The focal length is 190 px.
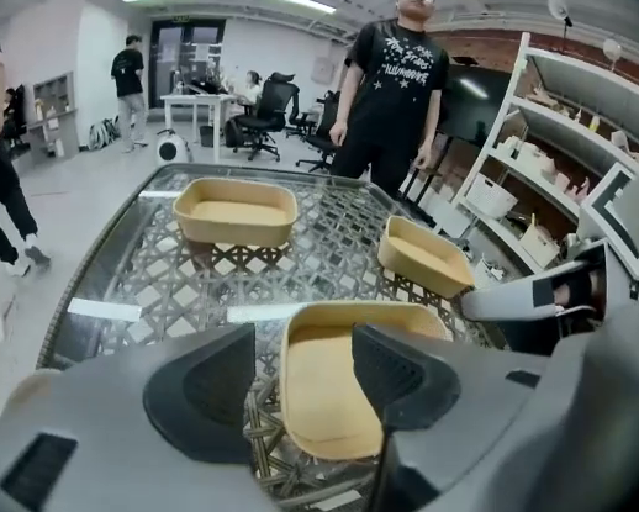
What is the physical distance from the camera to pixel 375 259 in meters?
0.326

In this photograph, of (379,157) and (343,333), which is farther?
(379,157)

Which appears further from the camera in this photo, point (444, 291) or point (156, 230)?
point (444, 291)

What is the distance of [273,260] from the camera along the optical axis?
26.1 centimetres

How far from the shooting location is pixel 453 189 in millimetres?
1776

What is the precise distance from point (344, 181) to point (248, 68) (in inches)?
191.93

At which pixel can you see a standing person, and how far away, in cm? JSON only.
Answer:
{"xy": [396, 82], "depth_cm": 55.0}

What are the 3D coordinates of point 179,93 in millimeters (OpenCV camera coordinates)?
(-1329, -1537, 1089)

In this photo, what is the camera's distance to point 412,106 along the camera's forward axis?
1.956 feet

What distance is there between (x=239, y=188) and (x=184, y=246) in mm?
132

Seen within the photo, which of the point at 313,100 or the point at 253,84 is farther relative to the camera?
the point at 313,100

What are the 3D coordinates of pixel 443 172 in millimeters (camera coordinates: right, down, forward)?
(1480, -949, 1849)

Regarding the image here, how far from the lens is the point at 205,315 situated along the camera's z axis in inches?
7.11

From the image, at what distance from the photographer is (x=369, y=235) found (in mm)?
374

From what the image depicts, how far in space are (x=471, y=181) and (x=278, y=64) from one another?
4.733 meters

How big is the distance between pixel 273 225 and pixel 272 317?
0.117m

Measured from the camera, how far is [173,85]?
3.374 feet

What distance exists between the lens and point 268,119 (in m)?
2.045
